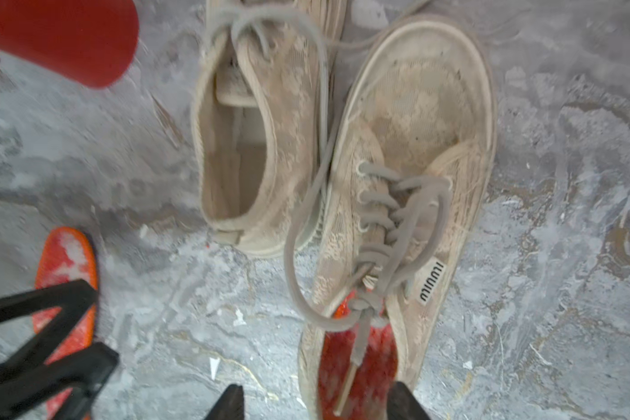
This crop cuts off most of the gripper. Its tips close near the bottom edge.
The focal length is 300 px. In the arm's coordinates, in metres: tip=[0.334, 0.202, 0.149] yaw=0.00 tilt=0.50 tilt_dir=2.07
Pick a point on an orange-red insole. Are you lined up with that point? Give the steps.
Orange-red insole: at (365, 369)
Where the gripper would land: (350, 331)
Offset right in the picture ~ 0.006 m
Offset up in the picture ~ -0.023 m
Picture right, in the arm's axes = (cos(yaw), sin(yaw)) = (cos(0.00), sin(0.00)) = (1.000, 0.000)
Picture up, in the arm's axes = (-sin(yaw), cos(yaw)) = (0.000, 1.000)
Move = offset right * picture right + offset up * picture up = 0.006 * (1.000, 0.000) + (-0.023) * (0.000, 1.000) = (0.006, -0.023) m
New position = tip + move = (0.334, 0.202) + (0.006, -0.023) = (0.340, 0.179) m
Distance to move = sqrt(0.006**2 + (-0.023)**2) = 0.024 m
Lined up (within 0.02 m)? 0.024 >= 0.02, so no
